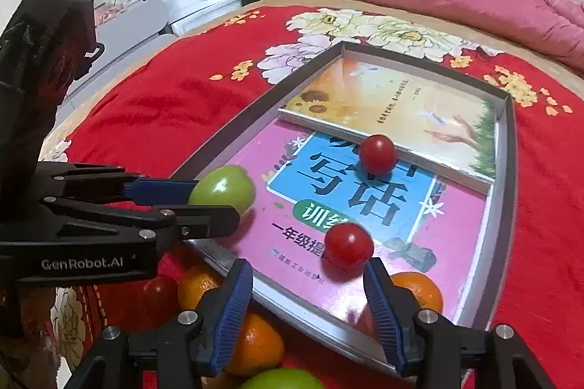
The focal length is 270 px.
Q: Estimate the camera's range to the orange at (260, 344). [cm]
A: That's 12.0 cm.
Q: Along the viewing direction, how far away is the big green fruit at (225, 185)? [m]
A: I'd say 0.169 m.
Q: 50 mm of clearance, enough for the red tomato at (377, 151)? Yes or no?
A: Yes.
